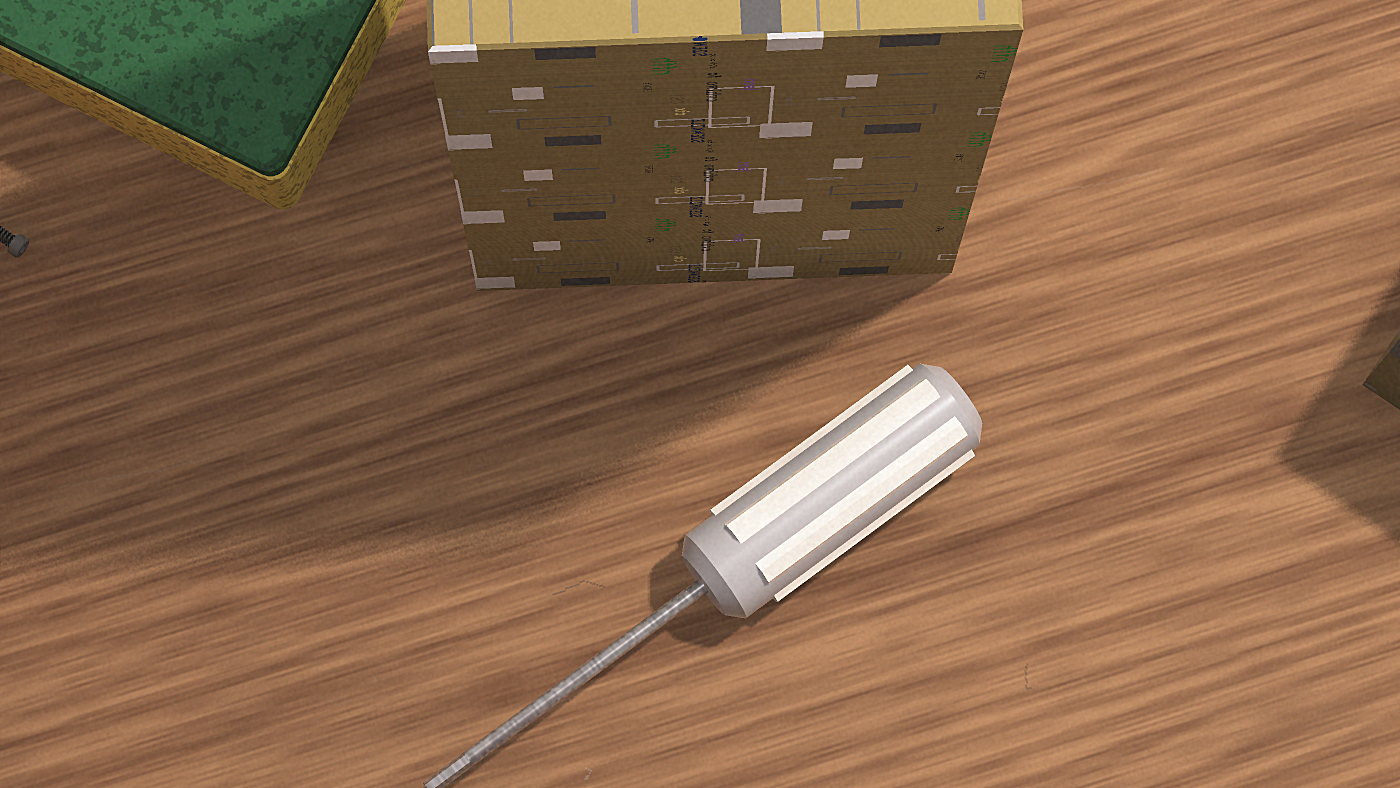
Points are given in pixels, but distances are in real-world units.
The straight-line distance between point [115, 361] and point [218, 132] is 58 mm.
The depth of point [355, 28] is 847 mm.
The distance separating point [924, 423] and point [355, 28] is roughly 138 mm.
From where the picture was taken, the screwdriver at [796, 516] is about 841 mm away.
